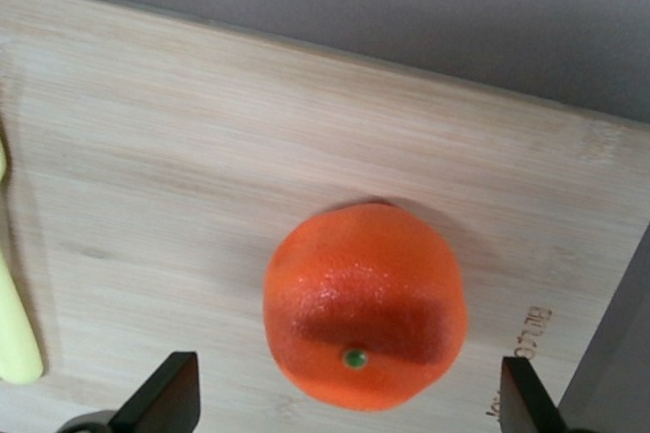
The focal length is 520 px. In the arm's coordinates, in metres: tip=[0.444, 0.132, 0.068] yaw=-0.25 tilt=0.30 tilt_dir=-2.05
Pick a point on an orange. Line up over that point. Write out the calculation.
Orange: at (366, 306)
Spot straight below the gripper: (352, 370)
Offset right in the image ≈ 0.004 m
Offset up in the image ≈ 0.024 m
Image right, in the arm's axes = (cos(yaw), sin(yaw)) = (cos(-0.25), sin(-0.25)) = (0.969, -0.247)
Image up, in the arm's axes = (-sin(yaw), cos(yaw)) = (0.247, 0.969)
Move = offset right · image right + offset up · image up = 0.004 · (0.969, -0.247) + 0.024 · (0.247, 0.969) = (0.010, 0.022) m
Target = tip + move = (0.444, 0.132) + (0.010, 0.022) = (0.454, 0.154) m
Distance to move = √(0.010² + 0.022²) = 0.024 m
Lined up before moving (within 0.02 m)? 0.024 ≥ 0.02, so no
